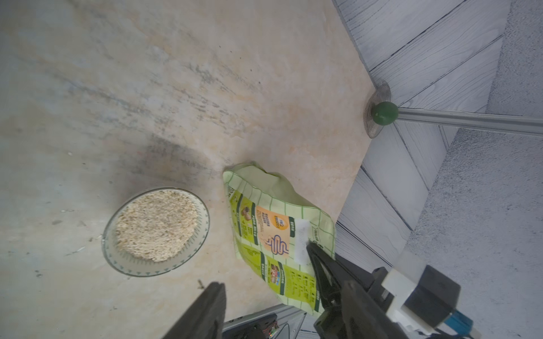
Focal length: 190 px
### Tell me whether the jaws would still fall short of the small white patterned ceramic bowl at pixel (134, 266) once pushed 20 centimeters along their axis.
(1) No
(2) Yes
(1) No

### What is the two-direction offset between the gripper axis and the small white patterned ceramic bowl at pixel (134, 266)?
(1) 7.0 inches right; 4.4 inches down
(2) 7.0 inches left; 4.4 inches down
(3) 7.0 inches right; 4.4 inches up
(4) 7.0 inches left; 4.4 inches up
(2) 7.0 inches left; 4.4 inches down

